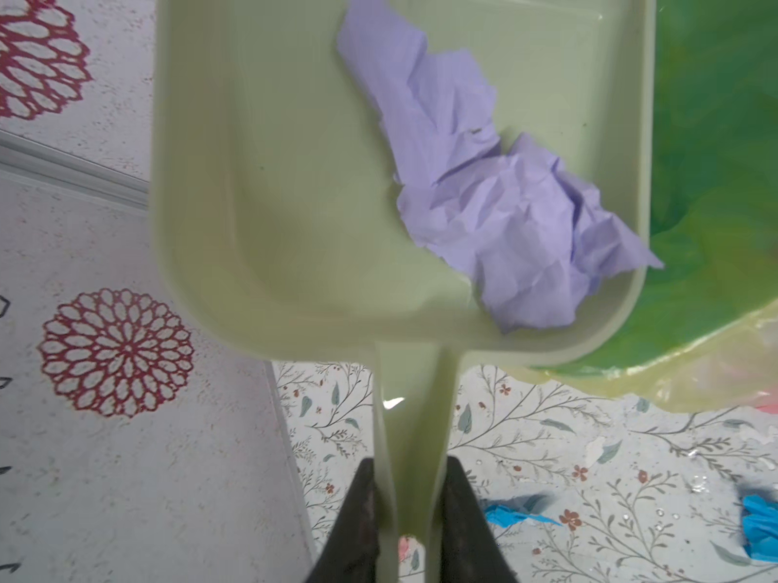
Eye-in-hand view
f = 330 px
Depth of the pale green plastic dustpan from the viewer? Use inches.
4.0 inches
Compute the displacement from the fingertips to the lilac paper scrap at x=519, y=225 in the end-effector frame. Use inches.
1.4 inches right, 2.3 inches up and 1.4 inches forward
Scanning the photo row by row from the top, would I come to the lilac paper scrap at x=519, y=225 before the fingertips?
Yes
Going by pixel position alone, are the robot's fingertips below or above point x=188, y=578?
Above
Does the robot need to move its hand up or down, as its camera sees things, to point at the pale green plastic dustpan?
Up
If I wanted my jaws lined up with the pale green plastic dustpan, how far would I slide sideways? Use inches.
1.4 inches left
